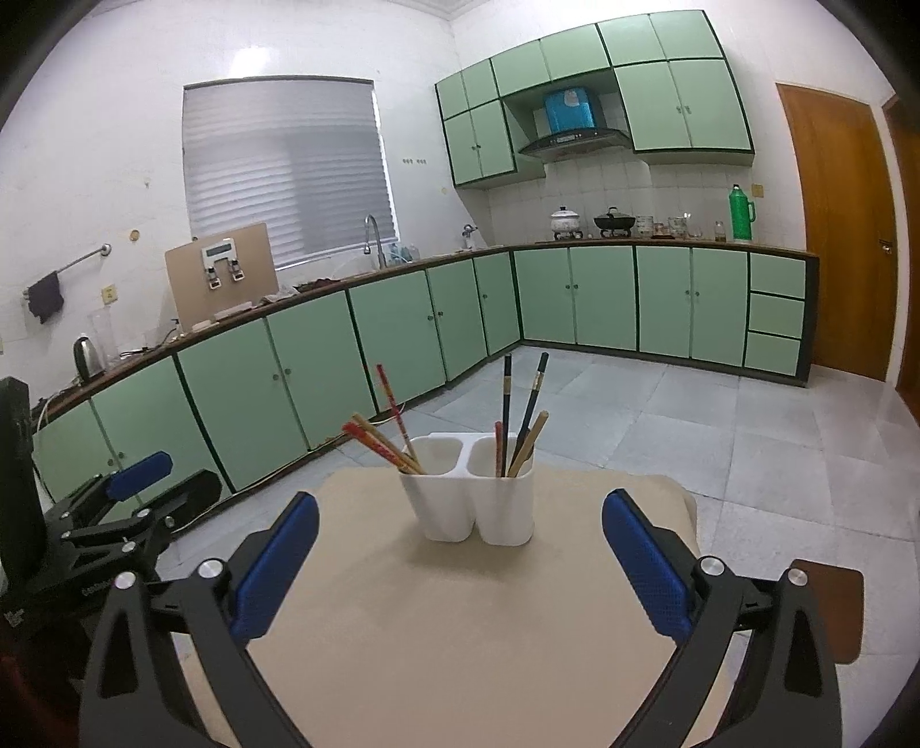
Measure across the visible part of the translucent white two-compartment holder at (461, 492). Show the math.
Real span ≈ 14.0 cm
Opposite edges: (403, 488), (533, 490)
Apparent span = √((533 - 403)² + (490 - 488)²) = 130 px
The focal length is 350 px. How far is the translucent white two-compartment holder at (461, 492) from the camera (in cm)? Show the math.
Distance = focal length × real span / apparent span = 350 × 14.0 / 130 = 37.7 cm
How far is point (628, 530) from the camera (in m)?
0.097
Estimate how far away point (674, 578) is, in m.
0.070
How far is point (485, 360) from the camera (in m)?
2.456
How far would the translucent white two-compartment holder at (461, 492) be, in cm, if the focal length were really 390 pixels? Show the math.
Distance = focal length × real span / apparent span = 390 × 14.0 / 130 = 42.0 cm
